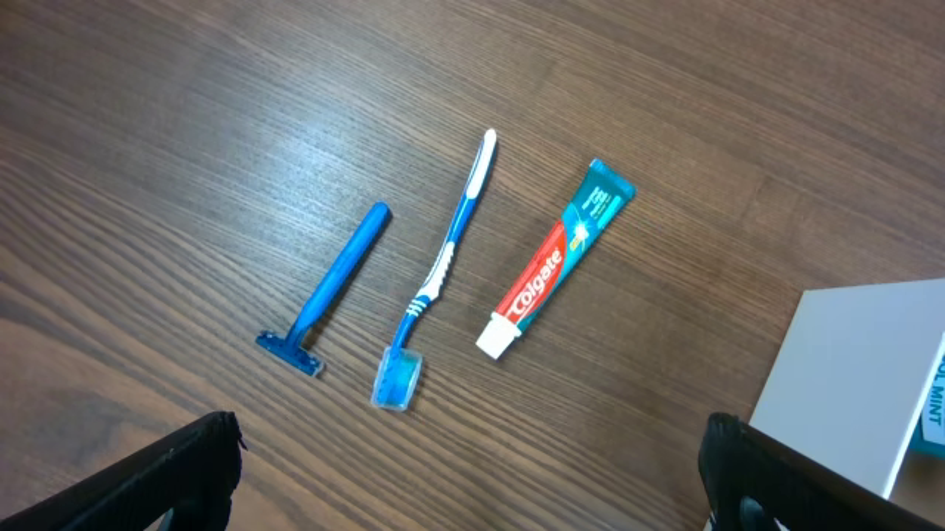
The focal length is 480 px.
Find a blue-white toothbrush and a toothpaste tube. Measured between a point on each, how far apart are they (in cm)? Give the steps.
Blue-white toothbrush: pixel (402, 362), depth ≈ 28.8 cm
Toothpaste tube: pixel (606, 192), depth ≈ 30.9 cm
Offset in the image plane ≈ 16.6 cm
Depth offset = 30.9 - 28.8 = 2.1 cm
Total distance = sqrt(offset in the image plane^2 + depth offset^2) = sqrt(16.6^2 + 2.1^2) = 16.7 cm
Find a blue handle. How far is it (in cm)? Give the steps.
Location: (378, 214)
Edges: (289, 344), (386, 204)
Size in pixels = sqrt((386 - 289)^2 + (344 - 204)^2) = 170 px
Physical size ≈ 10.3 cm
Distance from the camera = focal length * physical size / size in pixels = 480 * 10.3 / 170 = 29.1 cm
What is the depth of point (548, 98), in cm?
32.5
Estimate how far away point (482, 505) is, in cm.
29.0
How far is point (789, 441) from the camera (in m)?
0.264
